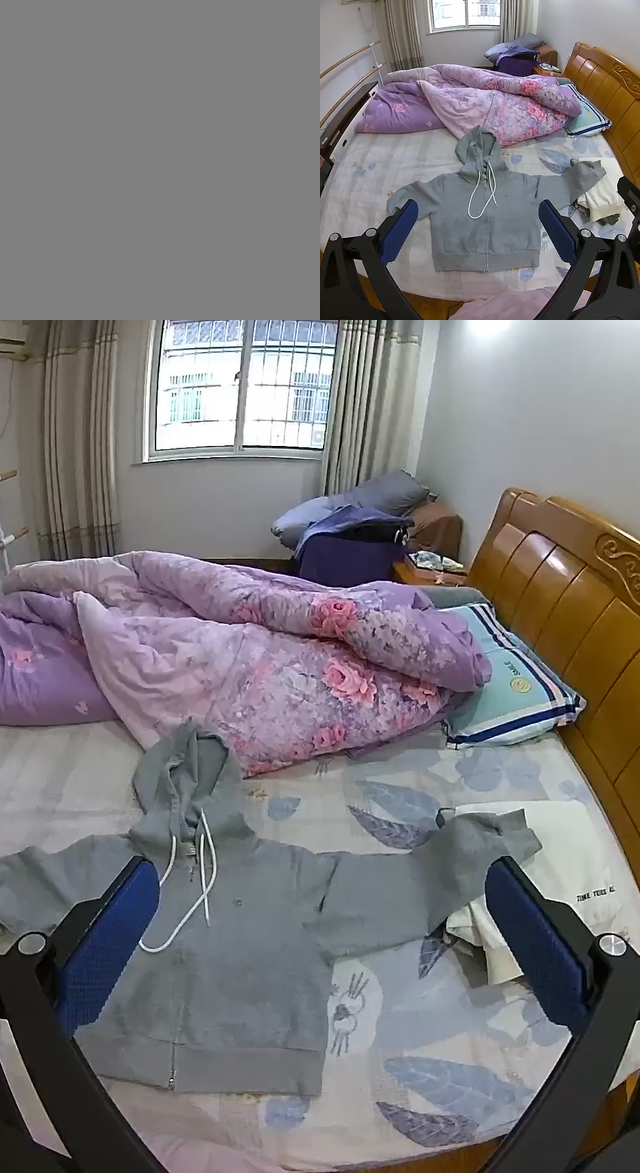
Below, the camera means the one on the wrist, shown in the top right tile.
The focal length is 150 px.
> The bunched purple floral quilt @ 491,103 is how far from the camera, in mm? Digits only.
847
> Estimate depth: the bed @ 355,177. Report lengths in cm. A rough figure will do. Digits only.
67
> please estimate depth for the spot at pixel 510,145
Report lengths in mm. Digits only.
828
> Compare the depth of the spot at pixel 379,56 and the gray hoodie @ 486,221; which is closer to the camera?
gray hoodie @ 486,221
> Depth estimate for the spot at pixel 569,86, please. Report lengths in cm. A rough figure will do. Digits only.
111
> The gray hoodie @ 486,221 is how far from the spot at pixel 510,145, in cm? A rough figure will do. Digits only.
44
